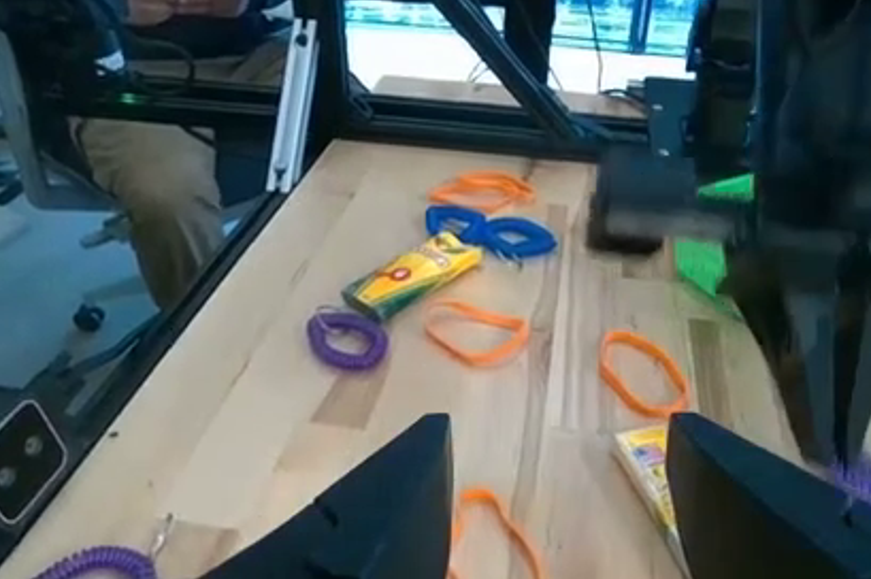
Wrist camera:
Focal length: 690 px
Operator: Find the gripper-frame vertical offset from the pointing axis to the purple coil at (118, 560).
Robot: down 14.8 centimeters
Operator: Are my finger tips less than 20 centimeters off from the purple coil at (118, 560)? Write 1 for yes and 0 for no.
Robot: 0
